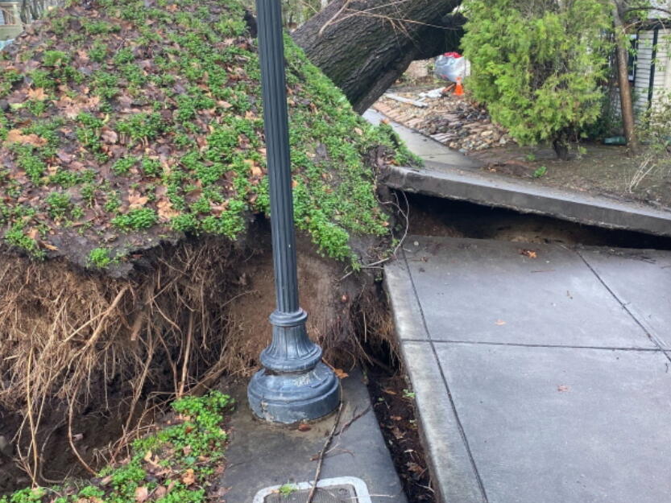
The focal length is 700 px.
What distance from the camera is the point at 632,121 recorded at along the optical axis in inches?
414

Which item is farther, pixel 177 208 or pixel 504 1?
pixel 504 1

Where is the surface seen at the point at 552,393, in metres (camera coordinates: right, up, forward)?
(1.15, -0.75, 3.70)

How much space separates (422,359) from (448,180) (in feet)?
7.24

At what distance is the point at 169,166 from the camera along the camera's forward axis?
192 inches

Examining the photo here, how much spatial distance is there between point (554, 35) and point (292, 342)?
6.26 meters

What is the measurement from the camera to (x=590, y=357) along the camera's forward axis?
4092mm

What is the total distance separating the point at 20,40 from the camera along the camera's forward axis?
5.86m

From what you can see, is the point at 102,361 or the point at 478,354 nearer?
the point at 478,354

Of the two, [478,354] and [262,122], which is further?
[262,122]

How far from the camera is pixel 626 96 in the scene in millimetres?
10303

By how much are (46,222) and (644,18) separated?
8127mm

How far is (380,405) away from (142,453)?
159 cm

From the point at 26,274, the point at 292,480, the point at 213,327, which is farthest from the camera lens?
the point at 213,327

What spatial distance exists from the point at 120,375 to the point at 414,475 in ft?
8.17

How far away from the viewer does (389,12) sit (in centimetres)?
937

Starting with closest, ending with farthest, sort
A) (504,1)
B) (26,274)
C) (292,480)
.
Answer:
(292,480)
(26,274)
(504,1)

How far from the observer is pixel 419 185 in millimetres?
5843

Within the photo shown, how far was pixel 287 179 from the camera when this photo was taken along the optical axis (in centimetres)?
387

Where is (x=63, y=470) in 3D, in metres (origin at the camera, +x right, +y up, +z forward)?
(-1.87, -1.51, 4.79)

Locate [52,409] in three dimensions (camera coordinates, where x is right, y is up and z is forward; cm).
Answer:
(-212, -119, 524)

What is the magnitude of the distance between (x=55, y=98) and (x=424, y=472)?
3722 millimetres

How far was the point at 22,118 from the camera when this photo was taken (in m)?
5.05
